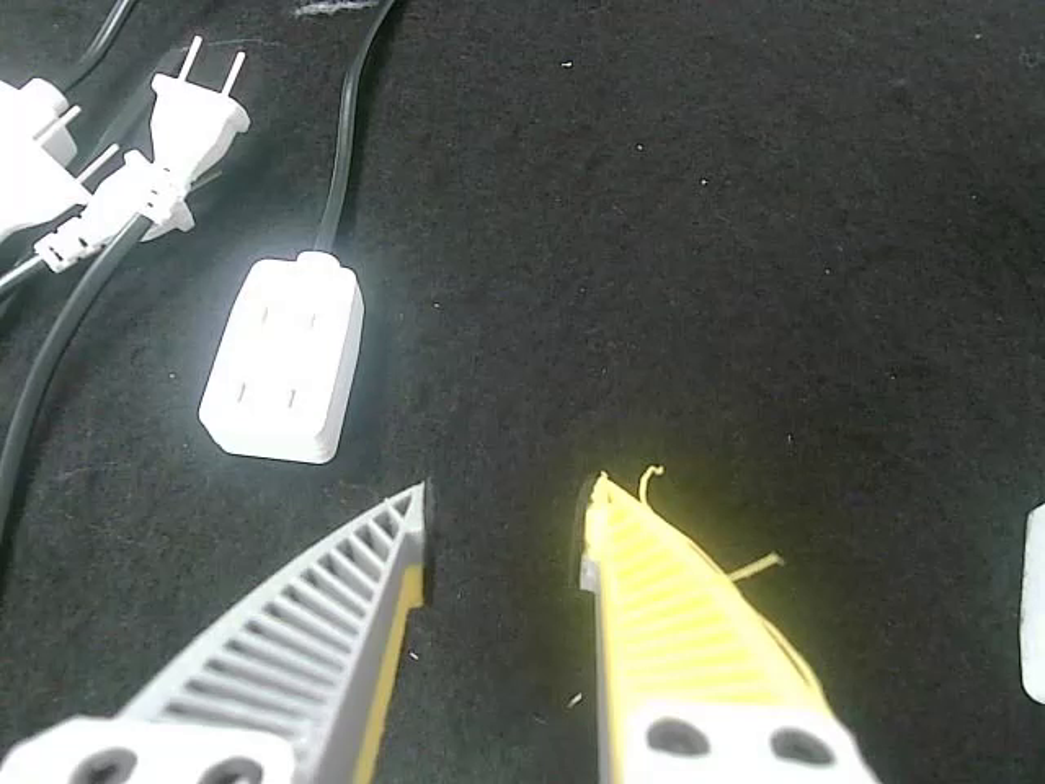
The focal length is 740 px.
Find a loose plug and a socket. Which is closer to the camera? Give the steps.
Loose plug: pixel (198, 102), depth ≈ 19.6 cm
Socket: pixel (281, 381), depth ≈ 17.5 cm
Comparison: 17.5 < 19.6
Closer: socket
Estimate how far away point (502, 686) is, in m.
0.169
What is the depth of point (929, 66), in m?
0.251
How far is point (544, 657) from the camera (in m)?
0.172
